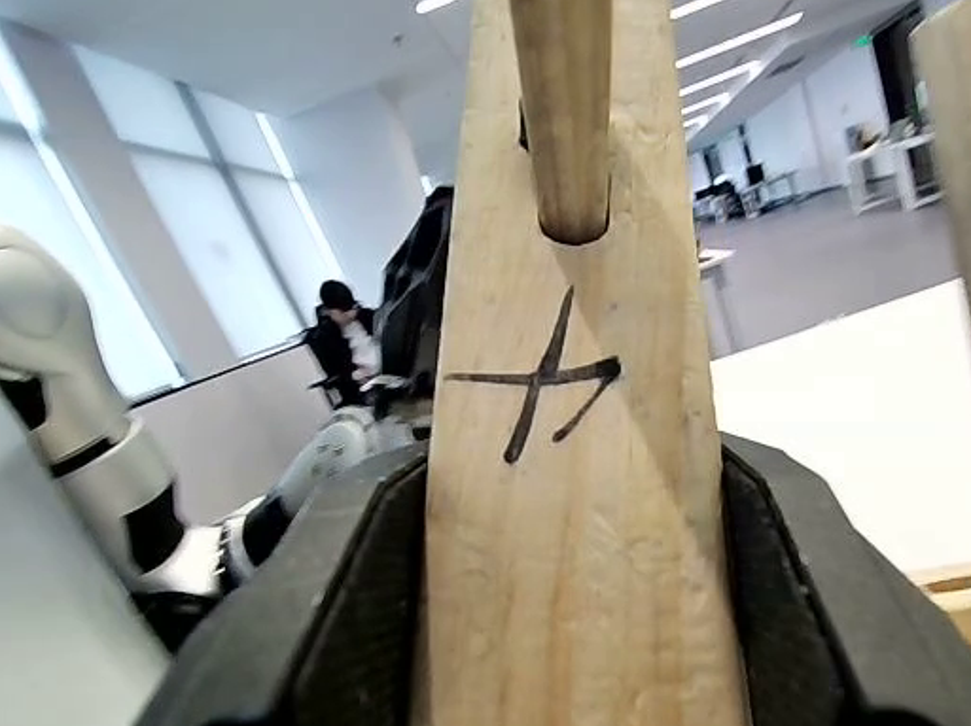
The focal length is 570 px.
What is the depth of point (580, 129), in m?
0.074
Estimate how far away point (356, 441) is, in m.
0.258
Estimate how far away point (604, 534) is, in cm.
7.8
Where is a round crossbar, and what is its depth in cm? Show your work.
Pixel: (559, 72)
Edge pixels: (521, 91), (610, 91)
Size in the image = 610 − 521 = 89 px
True size ≈ 1.1 cm
Depth = focal length × true size ÷ size in the image = 570 × 1.1 ÷ 89 = 7.0 cm
